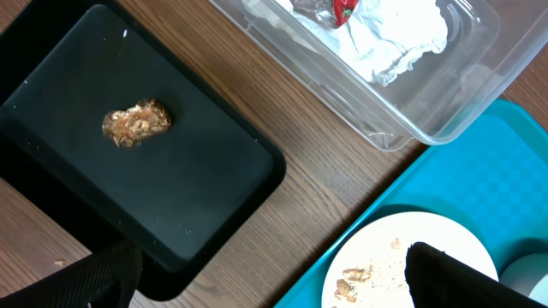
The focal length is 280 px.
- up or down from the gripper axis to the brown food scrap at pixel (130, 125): down
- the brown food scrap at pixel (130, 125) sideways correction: 0.14 m left
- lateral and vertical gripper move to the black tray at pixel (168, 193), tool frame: 0.11 m left / 0.10 m down
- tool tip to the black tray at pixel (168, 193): 0.23 m
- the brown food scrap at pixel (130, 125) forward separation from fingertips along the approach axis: 0.19 m
